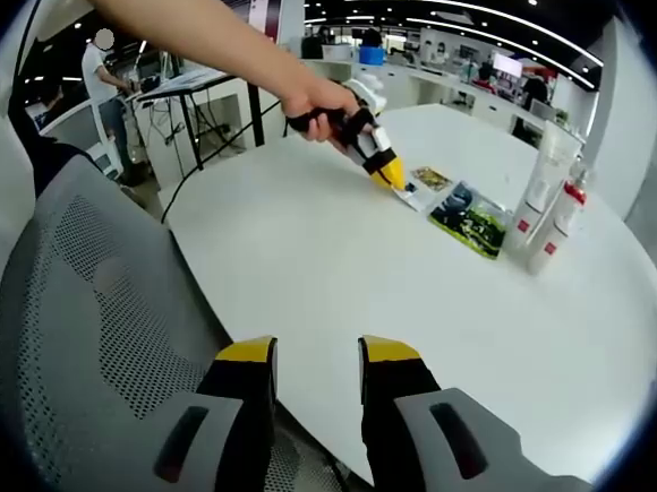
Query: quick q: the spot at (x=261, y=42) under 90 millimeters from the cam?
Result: No
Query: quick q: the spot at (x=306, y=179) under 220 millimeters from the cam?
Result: No
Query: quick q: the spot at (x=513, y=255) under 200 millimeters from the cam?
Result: No
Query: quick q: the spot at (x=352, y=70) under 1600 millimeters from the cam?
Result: No
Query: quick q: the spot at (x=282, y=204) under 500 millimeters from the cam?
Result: Yes
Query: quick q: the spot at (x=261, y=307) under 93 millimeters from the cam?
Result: No
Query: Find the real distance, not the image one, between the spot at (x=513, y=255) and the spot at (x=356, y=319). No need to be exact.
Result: 251 millimeters
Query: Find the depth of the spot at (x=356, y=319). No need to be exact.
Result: 218 millimeters
